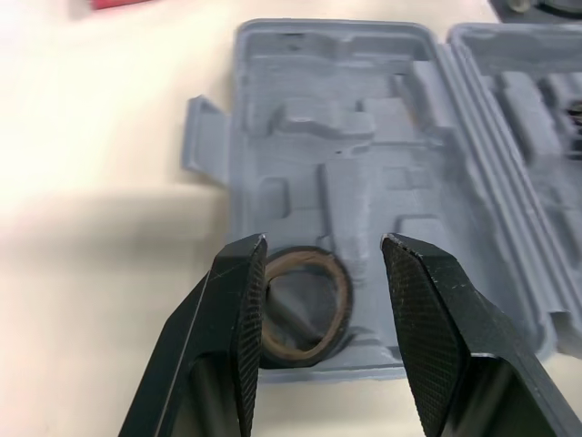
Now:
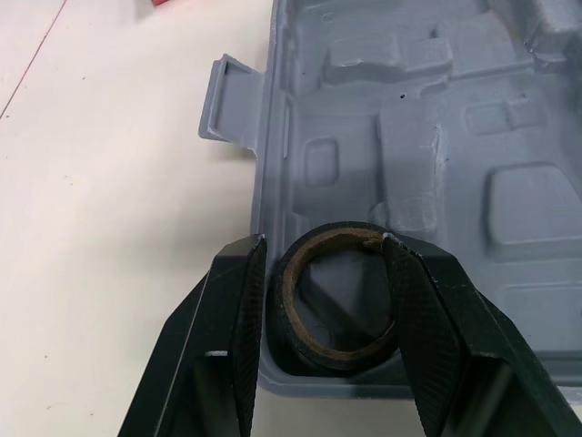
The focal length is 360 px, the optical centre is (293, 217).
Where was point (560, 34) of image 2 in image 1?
[443, 128]
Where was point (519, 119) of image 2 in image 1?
[416, 182]
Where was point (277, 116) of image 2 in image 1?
[238, 153]
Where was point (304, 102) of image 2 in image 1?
[259, 143]
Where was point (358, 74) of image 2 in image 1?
[304, 127]
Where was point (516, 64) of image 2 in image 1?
[414, 141]
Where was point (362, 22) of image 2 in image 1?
[305, 83]
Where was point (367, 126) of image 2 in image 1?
[312, 172]
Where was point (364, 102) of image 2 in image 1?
[308, 152]
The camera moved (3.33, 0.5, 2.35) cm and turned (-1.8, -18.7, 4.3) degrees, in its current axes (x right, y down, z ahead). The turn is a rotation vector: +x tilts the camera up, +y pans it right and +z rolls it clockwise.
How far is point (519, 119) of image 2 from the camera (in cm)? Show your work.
Same point in image 1: (416, 182)
Lens distortion: small
Corrected for the turn = (416, 182) rotated by (1.8, 18.7, -4.3) degrees = (566, 147)
Disparity in x = 566 - 519 = 47 px
Pixels from centre = 566 - 293 = 273 px
Depth = (focal length × move right - pixels from centre × move ahead) / disparity = (360 × 3.33 - 273 × 2.35) / 47 = (1198.8 - 641.55) / 47 = 557.25 / 47 = 11.9 cm
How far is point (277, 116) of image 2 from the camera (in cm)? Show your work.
Same point in image 1: (238, 153)
Lens distortion: small
Corrected for the turn = (238, 153) rotated by (1.8, 18.7, -4.3) degrees = (351, 141)
Disparity in x = 351 - 277 = 74 px
Pixels from centre = 351 - 293 = 58 px
Depth = (focal length × move right - pixels from centre × move ahead) / disparity = (360 × 3.33 - 58 × 2.35) / 74 = (1198.8 - 136.3) / 74 = 1062.5 / 74 = 14.4 cm
